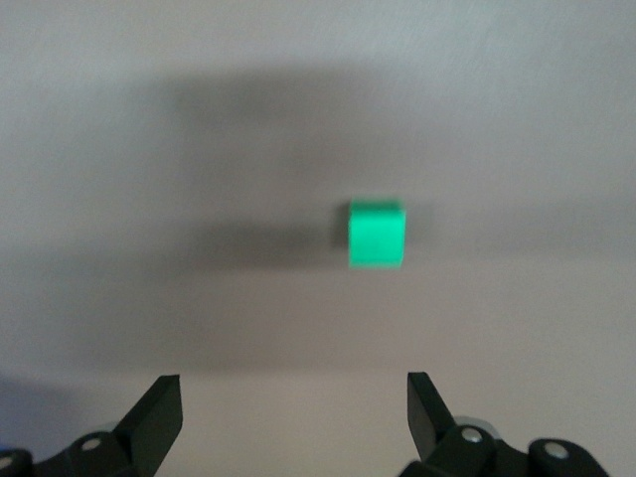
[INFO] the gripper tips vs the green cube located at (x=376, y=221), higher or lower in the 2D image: lower
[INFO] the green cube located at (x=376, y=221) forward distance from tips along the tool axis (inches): 4
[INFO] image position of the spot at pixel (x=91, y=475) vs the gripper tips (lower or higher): lower
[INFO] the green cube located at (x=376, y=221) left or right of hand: right
